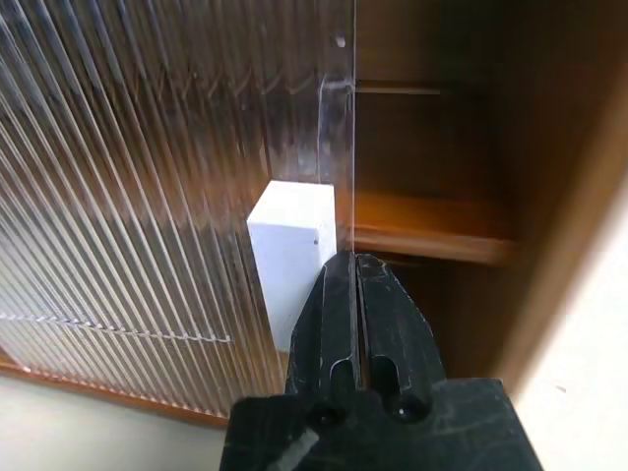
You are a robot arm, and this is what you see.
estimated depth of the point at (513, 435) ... 61 mm
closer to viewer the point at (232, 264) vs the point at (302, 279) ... the point at (302, 279)
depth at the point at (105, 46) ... 114 mm
